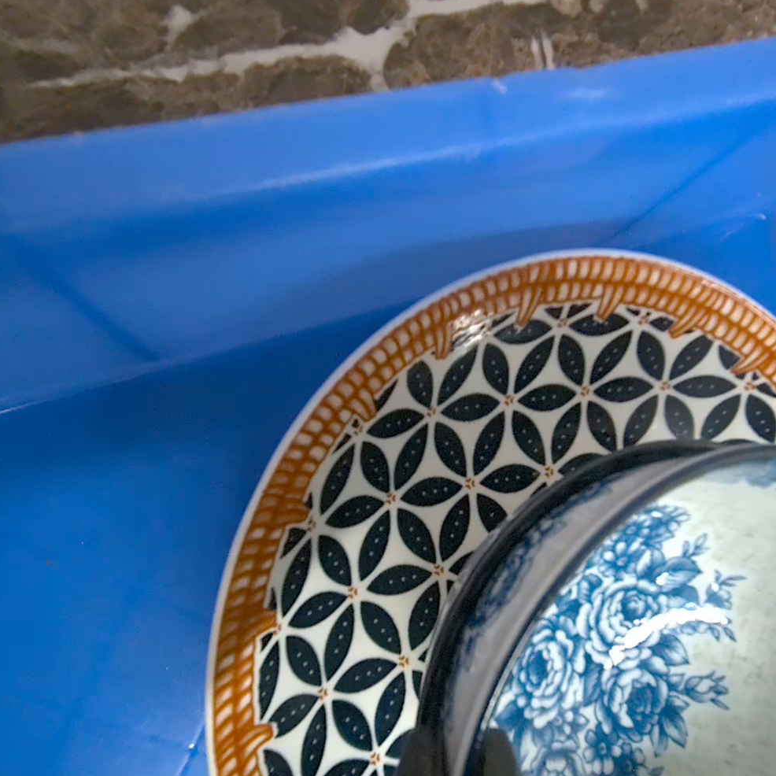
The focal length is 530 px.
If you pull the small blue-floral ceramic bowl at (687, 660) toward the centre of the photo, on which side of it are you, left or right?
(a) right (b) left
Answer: b
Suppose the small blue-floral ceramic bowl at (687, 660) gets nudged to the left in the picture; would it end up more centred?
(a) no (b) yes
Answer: b
